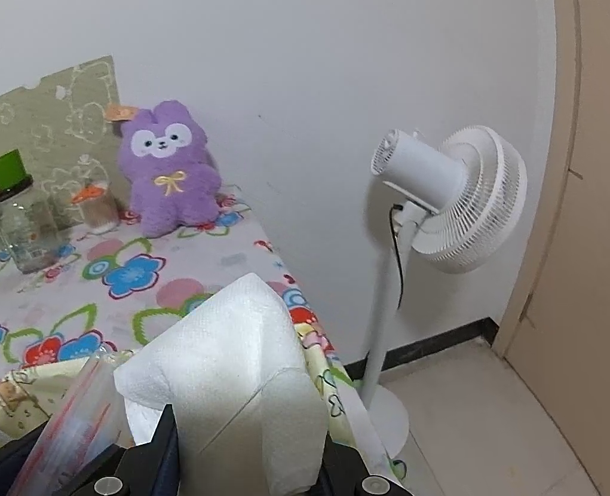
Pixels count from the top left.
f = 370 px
**For this image, determine the depth of the white pedestal fan at (446, 194). I need it in centimeters. Use a full sentence.**
The white pedestal fan at (446, 194) sits 60.2 centimetres from the camera.

**For this image, determine the depth of the folded white paper towel at (238, 357). I need it in centimeters. Use a full sentence.**
The folded white paper towel at (238, 357) sits 10.5 centimetres from the camera.

**For this image, determine the depth of the point at (198, 405). I need it in centimeters. Use a full sentence.**
The point at (198, 405) sits 9.6 centimetres from the camera.

**For this image, determine the depth of the point at (174, 354). I need it in centimeters. Use a full sentence.**
The point at (174, 354) sits 10.6 centimetres from the camera.

**For this image, determine the depth of the point at (438, 279). I need it in centimeters. Use a full sentence.**
The point at (438, 279) sits 101.9 centimetres from the camera.

**For this image, determine the depth of the point at (20, 345). I need it in centimeters. Use a full sentence.**
The point at (20, 345) sits 31.2 centimetres from the camera.

